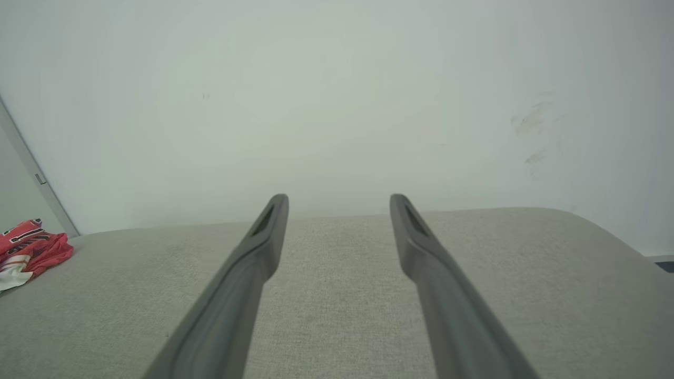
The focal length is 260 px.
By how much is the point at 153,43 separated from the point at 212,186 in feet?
1.189

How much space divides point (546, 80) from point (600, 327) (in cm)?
49.7

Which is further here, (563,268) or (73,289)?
(73,289)

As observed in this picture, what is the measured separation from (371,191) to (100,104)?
74.5cm

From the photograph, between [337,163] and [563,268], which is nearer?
[563,268]

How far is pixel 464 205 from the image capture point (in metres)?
0.641

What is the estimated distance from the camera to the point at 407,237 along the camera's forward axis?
0.081 metres

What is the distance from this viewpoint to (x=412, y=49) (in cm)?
52.4

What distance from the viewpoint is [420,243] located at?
7.8cm

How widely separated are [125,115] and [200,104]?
22.4cm

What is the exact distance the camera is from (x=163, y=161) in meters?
0.692

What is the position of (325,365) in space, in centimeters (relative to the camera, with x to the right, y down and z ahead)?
(-0.9, 16.0, 22.6)

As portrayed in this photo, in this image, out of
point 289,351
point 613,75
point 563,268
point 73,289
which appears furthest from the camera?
point 613,75

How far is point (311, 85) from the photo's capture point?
573 millimetres

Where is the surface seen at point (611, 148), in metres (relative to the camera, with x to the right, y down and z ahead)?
(0.626, -0.086, 0.549)

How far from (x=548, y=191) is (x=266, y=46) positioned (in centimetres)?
73.9

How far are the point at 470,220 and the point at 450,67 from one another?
1.061ft

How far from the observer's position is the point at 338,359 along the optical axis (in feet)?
0.749

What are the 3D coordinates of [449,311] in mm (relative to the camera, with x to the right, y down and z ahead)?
(28, 30, 61)

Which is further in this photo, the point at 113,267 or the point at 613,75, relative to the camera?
the point at 613,75

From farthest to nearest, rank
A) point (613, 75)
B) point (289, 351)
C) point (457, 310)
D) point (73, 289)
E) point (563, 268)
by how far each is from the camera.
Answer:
point (613, 75) > point (73, 289) > point (563, 268) > point (289, 351) > point (457, 310)

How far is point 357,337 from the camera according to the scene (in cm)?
24.6

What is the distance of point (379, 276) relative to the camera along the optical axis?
31.8cm
